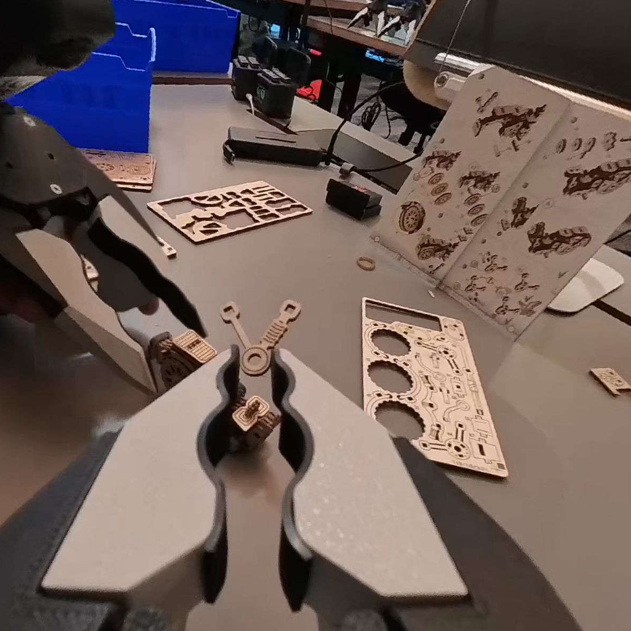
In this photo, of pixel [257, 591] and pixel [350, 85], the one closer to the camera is pixel [257, 591].
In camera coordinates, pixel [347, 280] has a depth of four hundred twenty-one millimetres.
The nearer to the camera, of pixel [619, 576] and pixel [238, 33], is pixel [619, 576].
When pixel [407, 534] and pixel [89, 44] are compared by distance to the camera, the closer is pixel [407, 534].
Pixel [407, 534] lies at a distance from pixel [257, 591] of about one hundred forty-five millimetres.
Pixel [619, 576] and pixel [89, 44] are three hundred sixty-three millimetres apart.
